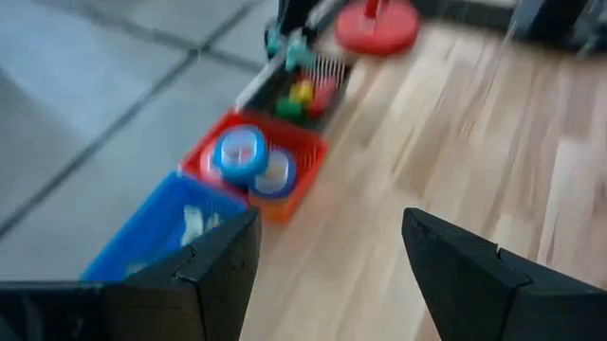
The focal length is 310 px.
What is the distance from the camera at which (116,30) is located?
2332mm

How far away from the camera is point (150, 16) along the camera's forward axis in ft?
7.88

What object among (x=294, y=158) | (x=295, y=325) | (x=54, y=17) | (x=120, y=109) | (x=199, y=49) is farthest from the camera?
(x=54, y=17)

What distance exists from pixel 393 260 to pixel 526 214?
0.17 m

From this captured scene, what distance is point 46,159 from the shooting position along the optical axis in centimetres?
165.8

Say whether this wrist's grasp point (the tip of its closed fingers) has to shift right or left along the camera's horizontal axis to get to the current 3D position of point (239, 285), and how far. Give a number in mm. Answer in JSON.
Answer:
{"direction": "left", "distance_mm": 28}

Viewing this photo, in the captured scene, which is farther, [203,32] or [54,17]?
[54,17]

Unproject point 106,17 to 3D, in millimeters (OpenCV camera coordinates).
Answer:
(-1613, -1264, 2463)

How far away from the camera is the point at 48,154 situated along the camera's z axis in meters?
1.67

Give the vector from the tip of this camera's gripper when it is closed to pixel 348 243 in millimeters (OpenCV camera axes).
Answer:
(40, 64, 251)

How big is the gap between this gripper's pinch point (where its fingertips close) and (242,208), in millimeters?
244

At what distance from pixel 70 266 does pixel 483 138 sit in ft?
5.22

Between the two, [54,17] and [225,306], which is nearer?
[225,306]

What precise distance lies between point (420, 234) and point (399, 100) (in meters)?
0.42

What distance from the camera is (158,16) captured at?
7.839 feet

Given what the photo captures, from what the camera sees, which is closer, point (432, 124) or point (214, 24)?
point (432, 124)

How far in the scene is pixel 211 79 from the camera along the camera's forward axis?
1.89 m

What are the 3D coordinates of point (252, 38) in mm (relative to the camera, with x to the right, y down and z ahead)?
(-360, -920, 2086)

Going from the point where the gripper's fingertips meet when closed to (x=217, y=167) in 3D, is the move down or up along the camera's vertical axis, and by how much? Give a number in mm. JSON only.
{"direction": "up", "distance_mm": 26}

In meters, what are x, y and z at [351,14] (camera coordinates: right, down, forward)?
(0.086, -0.296, 0.571)

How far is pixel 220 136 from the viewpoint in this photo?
369mm

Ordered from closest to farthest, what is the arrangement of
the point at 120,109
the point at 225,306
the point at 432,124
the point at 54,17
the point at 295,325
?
the point at 225,306 → the point at 295,325 → the point at 432,124 → the point at 120,109 → the point at 54,17

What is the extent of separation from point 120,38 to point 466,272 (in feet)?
9.21

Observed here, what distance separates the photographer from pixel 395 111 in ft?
1.53

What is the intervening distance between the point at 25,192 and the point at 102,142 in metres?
0.43

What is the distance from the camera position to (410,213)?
10.1cm

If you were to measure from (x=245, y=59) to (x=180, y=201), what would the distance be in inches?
69.71
